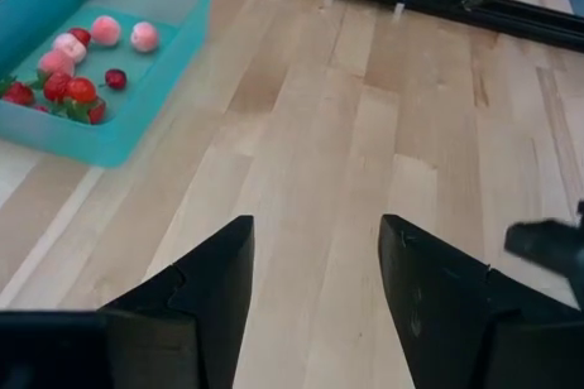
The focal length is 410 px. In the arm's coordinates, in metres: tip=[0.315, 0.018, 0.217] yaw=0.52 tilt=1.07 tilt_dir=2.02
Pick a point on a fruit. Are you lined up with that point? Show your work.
Fruit: pixel (65, 66)
Going straight down, the gripper lands: below the picture
Error right in the picture ≈ -0.220 m
Error up in the picture ≈ 0.309 m
Picture right, in the arm's axes = (cos(yaw), sin(yaw)) = (cos(0.52), sin(0.52)) = (0.868, 0.497)
Picture up, in the arm's axes = (-sin(yaw), cos(yaw)) = (-0.497, 0.868)
Move = error right × picture right + error up × picture up = -0.220 × (0.868, 0.497) + 0.309 × (-0.497, 0.868) = (-0.345, 0.159) m
Target = tip + move = (0.315, 0.018) + (-0.345, 0.159) = (-0.030, 0.177) m
Length of the move = √((-0.345)² + 0.159²) = 0.380 m
Lined up (within 0.02 m)? 0.380 ≥ 0.02, so no
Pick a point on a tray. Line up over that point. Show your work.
Tray: pixel (146, 86)
Going straight down, the gripper lands: below the picture
Error right in the picture ≈ -0.120 m
Error up in the picture ≈ 0.253 m
Picture right, in the arm's axes = (cos(yaw), sin(yaw)) = (cos(0.52), sin(0.52)) = (0.868, 0.497)
Picture up, in the arm's axes = (-sin(yaw), cos(yaw)) = (-0.497, 0.868)
Move = error right × picture right + error up × picture up = -0.120 × (0.868, 0.497) + 0.253 × (-0.497, 0.868) = (-0.230, 0.160) m
Target = tip + move = (0.315, 0.018) + (-0.230, 0.160) = (0.085, 0.178) m
Length of the move = √((-0.230)² + 0.160²) = 0.280 m
Lined up before moving (within 0.02 m)? 0.280 ≥ 0.02, so no
